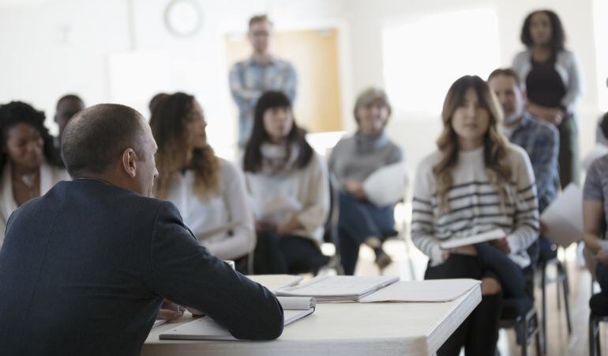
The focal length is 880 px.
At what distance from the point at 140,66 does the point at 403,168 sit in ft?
15.5

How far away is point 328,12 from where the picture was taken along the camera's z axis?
9422 millimetres

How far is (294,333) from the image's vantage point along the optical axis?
1.54 meters

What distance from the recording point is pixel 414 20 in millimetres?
9102

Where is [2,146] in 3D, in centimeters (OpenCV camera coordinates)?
(-110, -11, 320)

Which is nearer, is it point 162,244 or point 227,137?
point 162,244

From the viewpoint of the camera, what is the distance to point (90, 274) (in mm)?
1478

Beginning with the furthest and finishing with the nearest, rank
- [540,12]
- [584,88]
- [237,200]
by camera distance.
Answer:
[584,88] > [540,12] > [237,200]

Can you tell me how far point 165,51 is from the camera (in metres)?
9.02

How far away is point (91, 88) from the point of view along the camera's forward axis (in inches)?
344

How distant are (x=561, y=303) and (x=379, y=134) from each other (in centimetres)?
137

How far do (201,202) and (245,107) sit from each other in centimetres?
291

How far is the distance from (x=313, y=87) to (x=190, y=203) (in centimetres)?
635

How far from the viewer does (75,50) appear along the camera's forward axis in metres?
8.68

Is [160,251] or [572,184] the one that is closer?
[160,251]

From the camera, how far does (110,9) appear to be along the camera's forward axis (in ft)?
29.0

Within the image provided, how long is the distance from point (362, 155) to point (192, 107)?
1.90m

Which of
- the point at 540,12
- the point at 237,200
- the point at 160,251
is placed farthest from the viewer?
the point at 540,12

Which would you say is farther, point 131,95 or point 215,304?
point 131,95

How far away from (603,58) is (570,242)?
16.8 feet

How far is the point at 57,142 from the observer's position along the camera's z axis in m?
3.90

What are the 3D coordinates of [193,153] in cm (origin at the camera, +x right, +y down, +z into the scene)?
(-42, -9, 334)

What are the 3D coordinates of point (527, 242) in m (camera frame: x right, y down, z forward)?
(0.77, 0.22, 3.03)
